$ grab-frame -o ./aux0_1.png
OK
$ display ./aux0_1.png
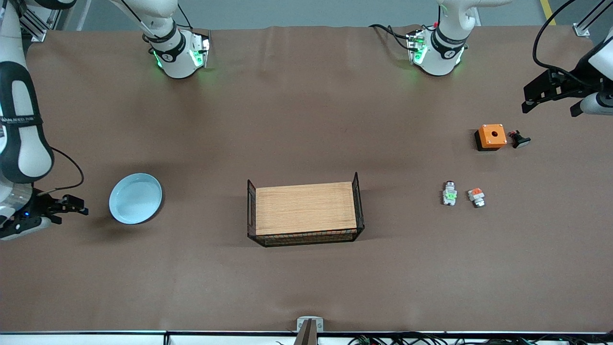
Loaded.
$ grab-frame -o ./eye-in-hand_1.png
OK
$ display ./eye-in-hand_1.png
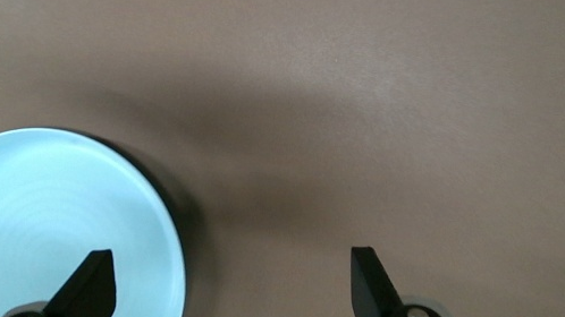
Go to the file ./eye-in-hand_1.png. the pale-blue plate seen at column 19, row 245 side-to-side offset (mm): left 150
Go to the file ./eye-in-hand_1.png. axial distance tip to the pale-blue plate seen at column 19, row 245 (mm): 125
